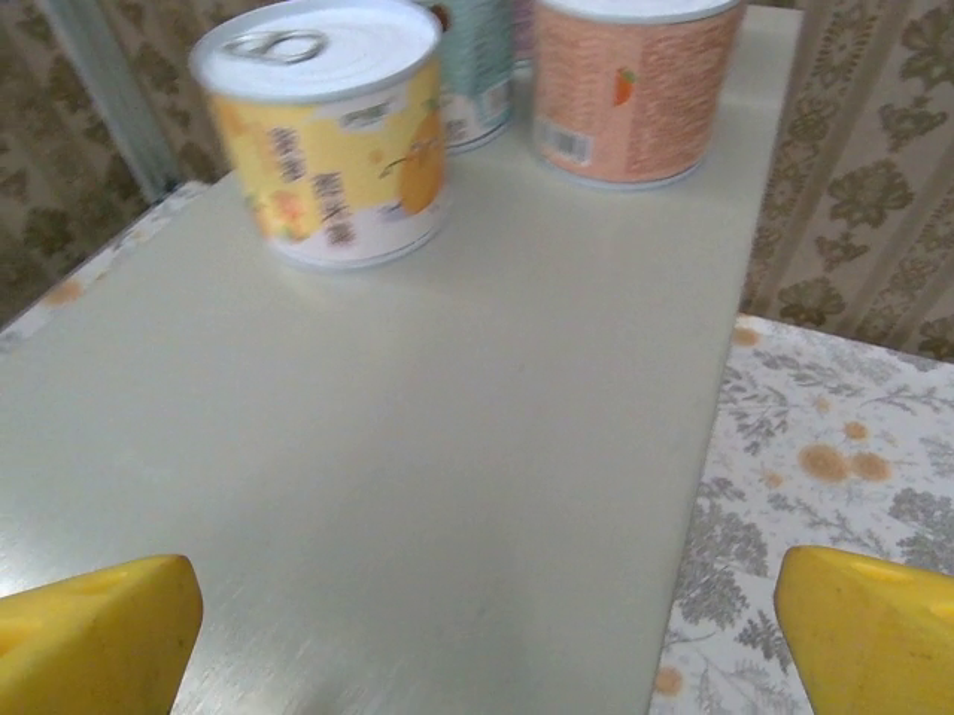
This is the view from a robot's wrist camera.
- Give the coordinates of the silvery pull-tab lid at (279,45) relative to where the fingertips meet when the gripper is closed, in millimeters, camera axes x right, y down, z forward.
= (-65, -134, 90)
